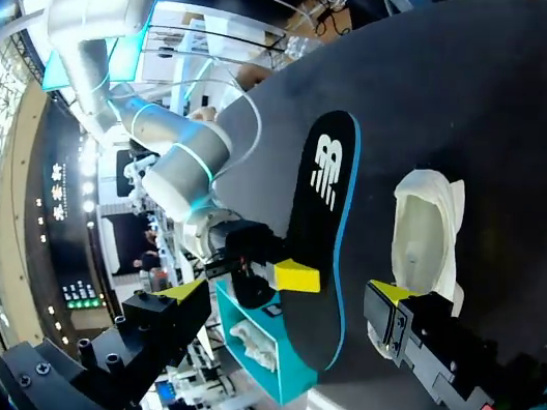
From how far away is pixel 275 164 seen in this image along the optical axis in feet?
1.928

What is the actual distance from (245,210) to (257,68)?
101.8cm

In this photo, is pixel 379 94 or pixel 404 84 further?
pixel 379 94

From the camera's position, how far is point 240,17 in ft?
4.261

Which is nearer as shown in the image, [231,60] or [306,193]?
[306,193]

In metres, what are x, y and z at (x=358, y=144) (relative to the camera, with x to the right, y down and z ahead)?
(0.061, -0.043, 0.144)

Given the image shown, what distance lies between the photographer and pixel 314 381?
0.497 metres

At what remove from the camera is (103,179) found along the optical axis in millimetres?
4777

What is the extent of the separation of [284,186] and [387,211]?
288 millimetres

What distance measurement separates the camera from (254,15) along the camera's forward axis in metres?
1.330

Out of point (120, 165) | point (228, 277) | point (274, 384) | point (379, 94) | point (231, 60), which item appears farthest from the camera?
point (120, 165)

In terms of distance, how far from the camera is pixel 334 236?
157 mm

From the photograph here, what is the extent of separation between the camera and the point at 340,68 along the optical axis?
372mm

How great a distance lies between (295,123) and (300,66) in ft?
0.501

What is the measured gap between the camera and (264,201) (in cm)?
64.5

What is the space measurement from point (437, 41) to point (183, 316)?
44.0cm

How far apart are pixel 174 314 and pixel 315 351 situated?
181 millimetres

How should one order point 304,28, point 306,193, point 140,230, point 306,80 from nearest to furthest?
point 306,193, point 306,80, point 304,28, point 140,230

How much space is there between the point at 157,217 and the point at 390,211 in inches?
183.30

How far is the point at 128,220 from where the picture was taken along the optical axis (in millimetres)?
5337

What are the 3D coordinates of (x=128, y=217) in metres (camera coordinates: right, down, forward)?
(-4.187, 0.390, 5.341)

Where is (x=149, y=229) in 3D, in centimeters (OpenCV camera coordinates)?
(-362.8, 71.9, 566.4)

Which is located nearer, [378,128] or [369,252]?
[378,128]
